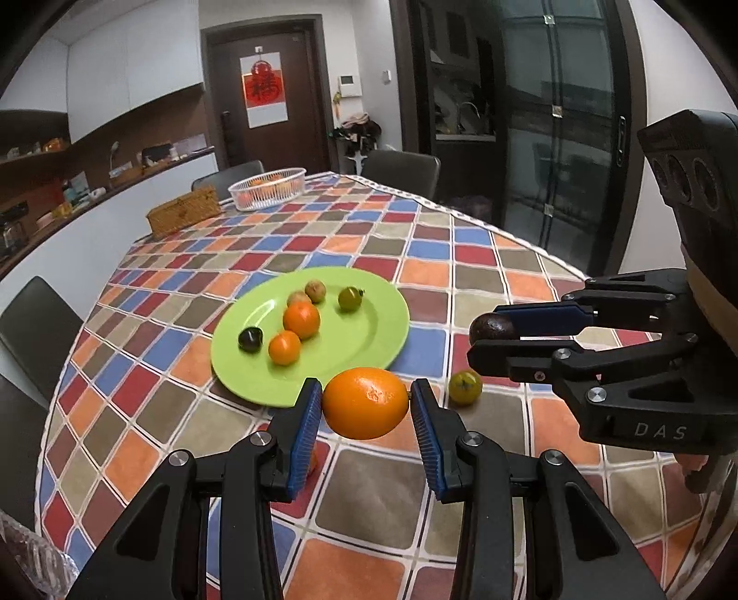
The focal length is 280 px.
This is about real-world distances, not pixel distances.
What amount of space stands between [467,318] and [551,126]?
1.254 m

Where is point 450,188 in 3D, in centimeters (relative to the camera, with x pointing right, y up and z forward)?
(70.4, 104.4, 213.4)

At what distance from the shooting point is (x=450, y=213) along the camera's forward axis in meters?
0.580

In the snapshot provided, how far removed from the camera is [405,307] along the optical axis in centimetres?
30.1

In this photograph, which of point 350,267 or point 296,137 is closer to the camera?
point 350,267

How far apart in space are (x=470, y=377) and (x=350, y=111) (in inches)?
96.23

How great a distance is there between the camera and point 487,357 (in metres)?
0.122

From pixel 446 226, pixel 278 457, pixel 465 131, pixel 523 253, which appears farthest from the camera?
pixel 465 131

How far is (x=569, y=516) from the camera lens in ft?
0.149

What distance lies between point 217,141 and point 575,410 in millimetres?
2321

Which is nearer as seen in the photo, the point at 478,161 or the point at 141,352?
the point at 141,352

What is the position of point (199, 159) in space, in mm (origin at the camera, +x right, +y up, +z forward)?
(-1083, 1006, 1411)

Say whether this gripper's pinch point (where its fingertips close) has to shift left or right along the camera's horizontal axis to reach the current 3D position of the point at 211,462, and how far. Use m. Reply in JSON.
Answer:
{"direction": "left", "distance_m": 0.046}

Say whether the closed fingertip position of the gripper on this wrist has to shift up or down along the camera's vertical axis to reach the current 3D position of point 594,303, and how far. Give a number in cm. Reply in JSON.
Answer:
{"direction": "up", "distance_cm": 4.1}

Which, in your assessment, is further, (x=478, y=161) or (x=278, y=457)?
(x=478, y=161)

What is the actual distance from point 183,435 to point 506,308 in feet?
0.932

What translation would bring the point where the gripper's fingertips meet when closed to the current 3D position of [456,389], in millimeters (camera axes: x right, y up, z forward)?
(73, -26, 84)

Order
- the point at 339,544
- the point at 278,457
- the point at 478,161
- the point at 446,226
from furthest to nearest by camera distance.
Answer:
the point at 478,161 → the point at 446,226 → the point at 339,544 → the point at 278,457

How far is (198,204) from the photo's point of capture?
75.3 centimetres

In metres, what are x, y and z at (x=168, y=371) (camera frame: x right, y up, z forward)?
(-0.238, -0.069, 0.276)

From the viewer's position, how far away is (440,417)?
93 mm

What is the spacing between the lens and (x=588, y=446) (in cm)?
16.6

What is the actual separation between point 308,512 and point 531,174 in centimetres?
151.9

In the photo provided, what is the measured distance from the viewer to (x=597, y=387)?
0.230ft

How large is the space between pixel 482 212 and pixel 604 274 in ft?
4.503

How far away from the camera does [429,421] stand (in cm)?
9.2

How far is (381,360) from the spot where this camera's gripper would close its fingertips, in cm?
11.8
